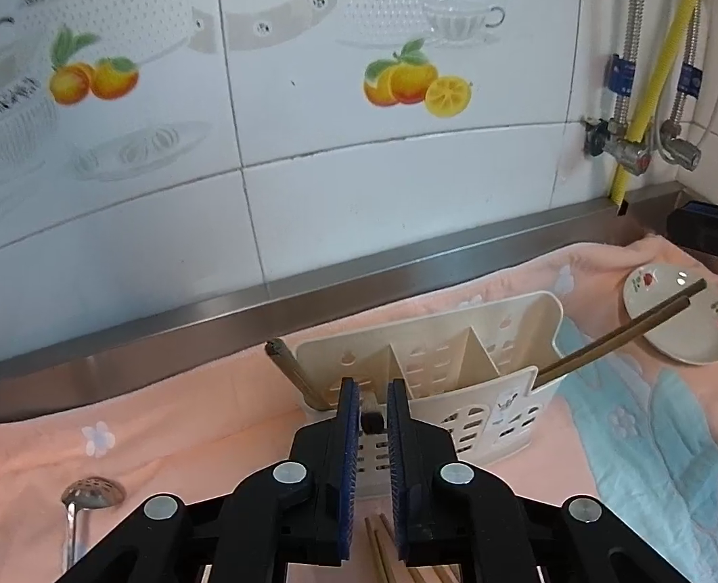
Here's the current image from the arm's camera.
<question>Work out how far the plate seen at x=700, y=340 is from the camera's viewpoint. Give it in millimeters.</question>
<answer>397 millimeters</answer>
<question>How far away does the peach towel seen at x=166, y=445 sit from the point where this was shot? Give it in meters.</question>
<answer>0.338 meters</answer>
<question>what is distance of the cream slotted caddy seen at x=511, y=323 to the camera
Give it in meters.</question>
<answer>0.305 meters</answer>
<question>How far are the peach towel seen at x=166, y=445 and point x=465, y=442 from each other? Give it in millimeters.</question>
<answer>264 millimeters</answer>
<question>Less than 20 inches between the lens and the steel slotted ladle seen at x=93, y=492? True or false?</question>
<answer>true</answer>
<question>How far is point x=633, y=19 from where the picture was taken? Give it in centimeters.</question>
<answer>27.6 centimeters</answer>
